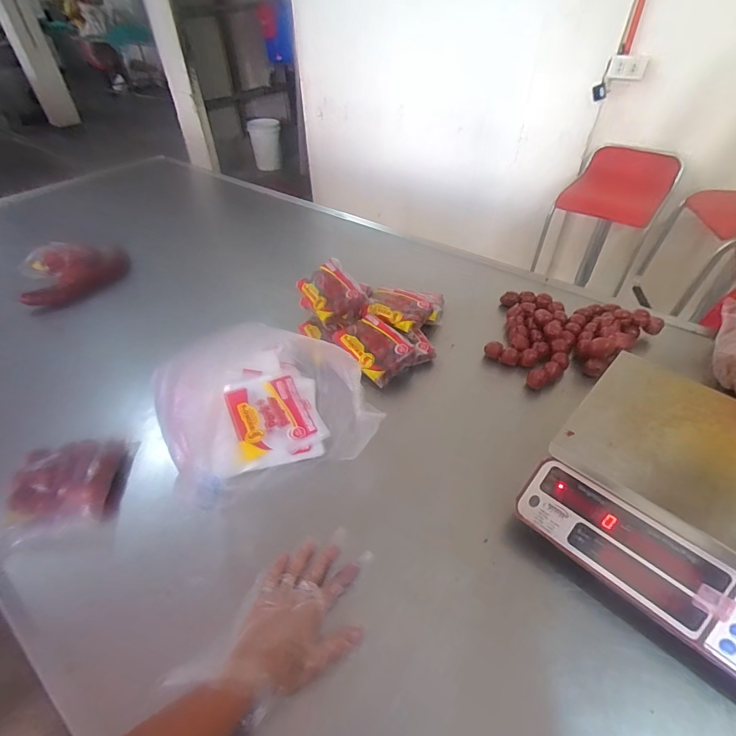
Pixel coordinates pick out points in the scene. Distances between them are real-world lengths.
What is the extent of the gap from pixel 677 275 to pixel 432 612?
1.90m

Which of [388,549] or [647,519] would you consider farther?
[388,549]

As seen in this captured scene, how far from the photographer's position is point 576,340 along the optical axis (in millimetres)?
799

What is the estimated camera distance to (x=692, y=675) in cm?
42.6

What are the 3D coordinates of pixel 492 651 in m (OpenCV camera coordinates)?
(0.138, 0.317, 0.446)

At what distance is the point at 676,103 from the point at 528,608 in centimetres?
194.8

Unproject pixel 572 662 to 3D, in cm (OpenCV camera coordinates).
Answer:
(22.0, 31.8, 43.2)

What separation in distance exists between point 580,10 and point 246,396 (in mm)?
2048

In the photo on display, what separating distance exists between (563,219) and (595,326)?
1.48 meters

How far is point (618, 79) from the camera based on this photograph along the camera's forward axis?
63.15 inches

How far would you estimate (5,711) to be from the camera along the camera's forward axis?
40.16 inches

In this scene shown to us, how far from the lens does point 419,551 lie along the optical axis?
527mm

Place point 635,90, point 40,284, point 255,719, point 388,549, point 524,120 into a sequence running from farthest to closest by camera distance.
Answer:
point 524,120, point 635,90, point 40,284, point 388,549, point 255,719

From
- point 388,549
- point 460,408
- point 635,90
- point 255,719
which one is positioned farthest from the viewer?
point 635,90

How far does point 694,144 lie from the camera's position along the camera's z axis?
1591mm

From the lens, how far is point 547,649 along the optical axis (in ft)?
1.44

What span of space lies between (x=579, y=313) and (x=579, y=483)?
0.49m

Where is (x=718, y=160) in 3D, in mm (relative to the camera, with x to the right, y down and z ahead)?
(1382, -818, 1579)

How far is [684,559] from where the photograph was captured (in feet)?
1.41

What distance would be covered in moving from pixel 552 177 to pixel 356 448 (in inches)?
78.63

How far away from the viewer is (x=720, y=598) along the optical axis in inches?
16.11

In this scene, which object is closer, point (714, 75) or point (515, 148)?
point (714, 75)

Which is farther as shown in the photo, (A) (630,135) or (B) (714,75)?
(A) (630,135)
